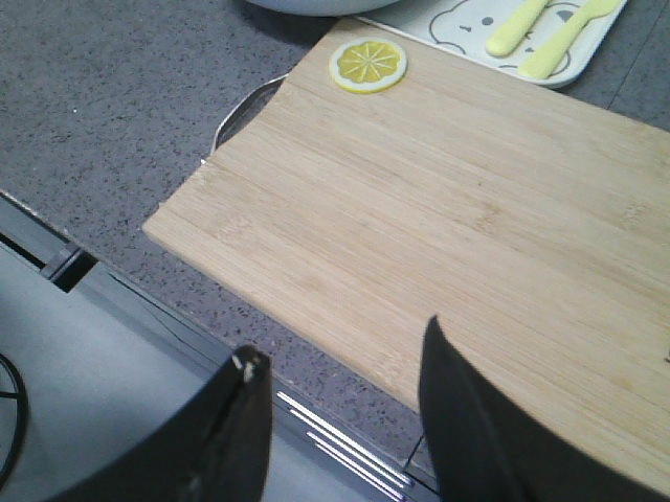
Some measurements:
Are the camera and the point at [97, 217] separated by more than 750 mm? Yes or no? No
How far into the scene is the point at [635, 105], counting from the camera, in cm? Approx. 37.2 cm
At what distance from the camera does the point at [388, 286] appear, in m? Approx. 0.301 m
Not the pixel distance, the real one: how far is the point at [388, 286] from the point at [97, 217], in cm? Approx. 21.3 cm
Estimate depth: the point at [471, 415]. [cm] Approx. 8.1 cm
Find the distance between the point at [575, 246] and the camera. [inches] Approx. 11.9 in
